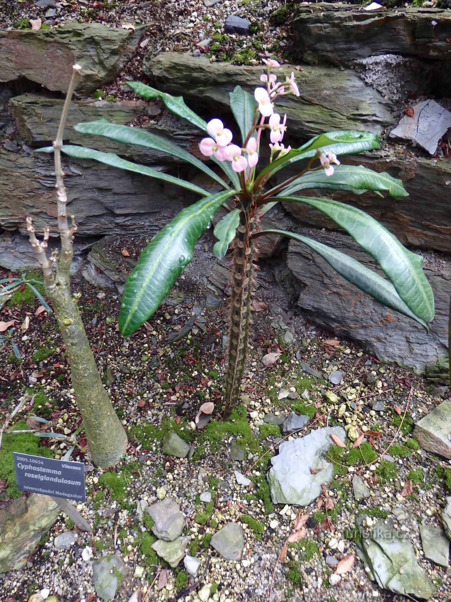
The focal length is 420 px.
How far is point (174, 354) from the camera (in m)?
0.854
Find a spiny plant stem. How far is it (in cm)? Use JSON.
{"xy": [240, 308], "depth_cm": 60.2}
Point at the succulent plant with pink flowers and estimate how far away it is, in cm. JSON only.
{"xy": [254, 203], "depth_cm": 53.8}
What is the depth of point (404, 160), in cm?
73.7
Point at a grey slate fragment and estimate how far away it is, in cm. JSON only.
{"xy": [167, 519], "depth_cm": 65.4}
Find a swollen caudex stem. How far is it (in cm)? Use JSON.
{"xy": [71, 324], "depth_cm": 56.7}
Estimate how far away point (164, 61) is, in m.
0.793
